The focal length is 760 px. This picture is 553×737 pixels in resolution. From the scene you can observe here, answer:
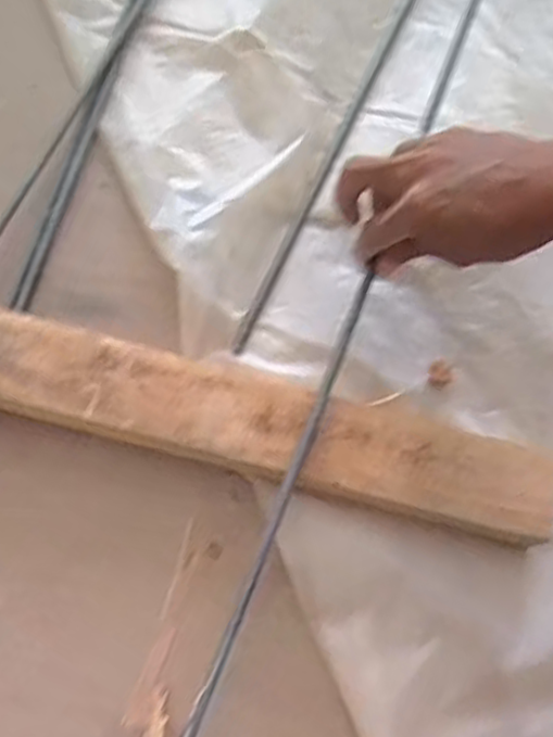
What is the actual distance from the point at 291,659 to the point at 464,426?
0.609 feet

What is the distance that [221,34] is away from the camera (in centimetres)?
57.0

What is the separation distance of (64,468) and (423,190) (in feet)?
0.913

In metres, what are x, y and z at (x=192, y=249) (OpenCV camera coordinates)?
(-0.055, -0.078, 0.507)

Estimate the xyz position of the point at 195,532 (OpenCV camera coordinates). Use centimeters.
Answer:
(-5.2, 10.4, 47.8)

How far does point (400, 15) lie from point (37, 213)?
30.9cm

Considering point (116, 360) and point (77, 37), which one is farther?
point (77, 37)

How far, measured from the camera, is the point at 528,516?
1.491 feet

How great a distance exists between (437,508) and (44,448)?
25.3 cm

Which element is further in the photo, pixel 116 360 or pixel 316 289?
pixel 316 289

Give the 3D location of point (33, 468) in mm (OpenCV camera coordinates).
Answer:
(-159, 65, 489)

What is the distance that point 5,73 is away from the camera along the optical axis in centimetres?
58.0

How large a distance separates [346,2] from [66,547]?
1.438 feet

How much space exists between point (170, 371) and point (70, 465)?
96 millimetres

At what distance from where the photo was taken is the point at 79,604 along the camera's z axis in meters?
0.465

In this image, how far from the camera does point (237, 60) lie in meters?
0.558

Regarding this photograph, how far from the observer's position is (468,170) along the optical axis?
41.5cm

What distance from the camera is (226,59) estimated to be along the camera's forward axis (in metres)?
0.560

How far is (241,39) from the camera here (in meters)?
0.561

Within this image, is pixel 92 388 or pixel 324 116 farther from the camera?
pixel 324 116

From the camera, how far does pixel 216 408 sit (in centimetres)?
46.1

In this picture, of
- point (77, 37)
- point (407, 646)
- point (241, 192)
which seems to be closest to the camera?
point (407, 646)

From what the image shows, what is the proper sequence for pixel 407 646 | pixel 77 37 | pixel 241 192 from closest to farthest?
pixel 407 646
pixel 241 192
pixel 77 37
